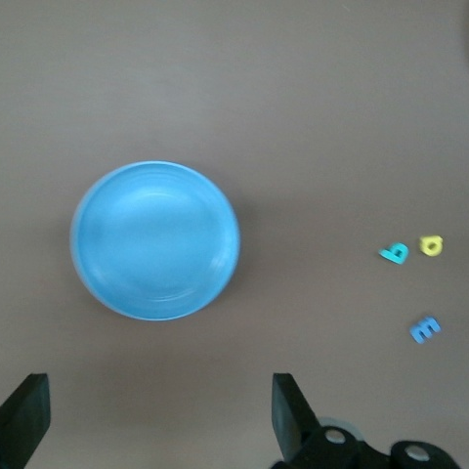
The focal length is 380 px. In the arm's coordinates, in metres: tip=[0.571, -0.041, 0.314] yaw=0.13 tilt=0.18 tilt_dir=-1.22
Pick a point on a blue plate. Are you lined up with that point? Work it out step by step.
Blue plate: pixel (155, 230)
Going straight down, the gripper lands at: (167, 223)
Offset right in the image ≈ -0.014 m
Offset up in the image ≈ -0.007 m
Image right, in the arm's axes = (cos(yaw), sin(yaw)) = (cos(0.13), sin(0.13)) = (0.992, 0.130)
Image up, in the arm's axes = (-sin(yaw), cos(yaw)) = (-0.130, 0.992)
Move = offset right × image right + offset up × image up = -0.014 × (0.992, 0.130) + (-0.007) × (-0.130, 0.992) = (-0.013, -0.009) m
Goal = tip + move = (0.571, -0.041) + (-0.013, -0.009) = (0.558, -0.050) m
Distance to move = √((-0.013)² + (-0.009)²) = 0.016 m
Lined up (within 0.02 m)? 0.016 < 0.02, so yes
